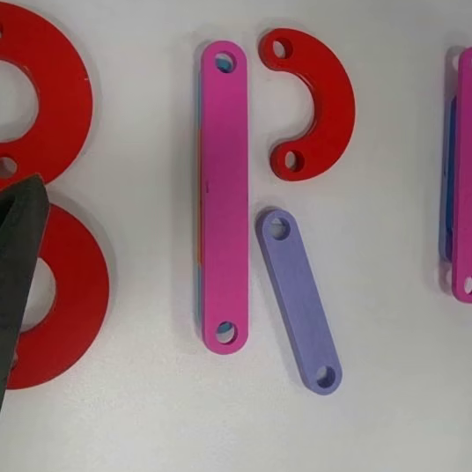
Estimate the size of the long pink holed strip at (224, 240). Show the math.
Real size ~ 13.0 cm
Endpoints: (224, 41), (224, 353)
Size in the image = 353 - 41 = 312 px
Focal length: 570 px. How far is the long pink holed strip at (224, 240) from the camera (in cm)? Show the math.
Distance = focal length * real size / size in the image = 570 * 13.0 / 312 = 23.8 cm
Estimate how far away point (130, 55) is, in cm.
23.5
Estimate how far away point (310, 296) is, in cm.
25.6
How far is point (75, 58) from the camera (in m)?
0.219
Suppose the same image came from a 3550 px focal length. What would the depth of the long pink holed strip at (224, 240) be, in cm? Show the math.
Distance = focal length * real size / size in the image = 3550 * 13.0 / 312 = 147.9 cm
